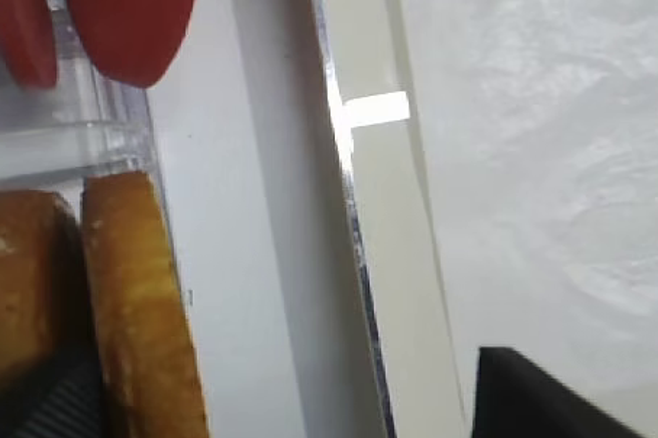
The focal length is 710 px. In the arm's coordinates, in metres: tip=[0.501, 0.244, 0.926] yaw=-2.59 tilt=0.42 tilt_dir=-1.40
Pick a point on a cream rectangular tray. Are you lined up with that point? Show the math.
Cream rectangular tray: at (379, 224)
Where the gripper would land: (230, 325)
Gap right in the picture ≈ 0.050 m
Gap up in the picture ≈ 0.033 m
Picture right, in the arm's axes = (cos(yaw), sin(yaw)) = (cos(-2.59), sin(-2.59)) = (-0.852, -0.524)
Picture up, in the arm's axes = (-sin(yaw), cos(yaw)) = (0.524, -0.852)
Move = gap right · picture right + gap up · picture up = 0.050 · (-0.852, -0.524) + 0.033 · (0.524, -0.852) = (-0.025, -0.054) m
New position = tip + move = (0.501, 0.244) + (-0.025, -0.054) = (0.476, 0.190) m
Length of the move = √((-0.025)² + (-0.054)²) = 0.060 m
Lined up (within 0.02 m)? 0.060 ≥ 0.02, so no
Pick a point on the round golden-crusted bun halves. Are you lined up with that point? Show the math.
Round golden-crusted bun halves: at (145, 383)
Where the gripper would land: (230, 325)
Gap right in the picture ≈ -0.025 m
Gap up in the picture ≈ 0.002 m
Picture right, in the arm's axes = (cos(yaw), sin(yaw)) = (cos(-2.59), sin(-2.59)) = (-0.852, -0.524)
Picture up, in the arm's axes = (-sin(yaw), cos(yaw)) = (0.524, -0.852)
Move = gap right · picture right + gap up · picture up = -0.025 · (-0.852, -0.524) + 0.002 · (0.524, -0.852) = (0.022, 0.011) m
New position = tip + move = (0.501, 0.244) + (0.022, 0.011) = (0.523, 0.255) m
Length of the move = √(0.022² + 0.011²) = 0.025 m
Lined up (within 0.02 m)? 0.025 ≥ 0.02, so no
